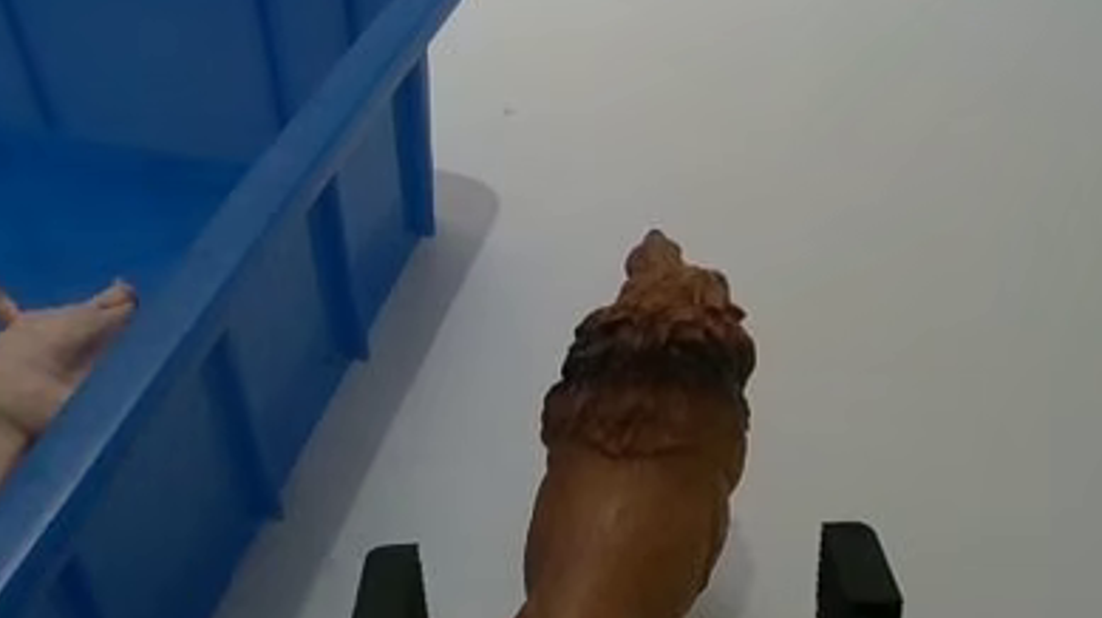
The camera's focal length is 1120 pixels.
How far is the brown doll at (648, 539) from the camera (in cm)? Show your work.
Physical size ≈ 3.0 cm
Edge pixels: (533, 512), (721, 556)
Size in pixels = √((721 − 533)² + (556 − 512)²) = 193 px
Depth = focal length × physical size ÷ size in pixels = 1120 × 3.0 ÷ 193 = 17.4 cm
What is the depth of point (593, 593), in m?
0.158
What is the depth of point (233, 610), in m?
0.210
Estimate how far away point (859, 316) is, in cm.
28.2
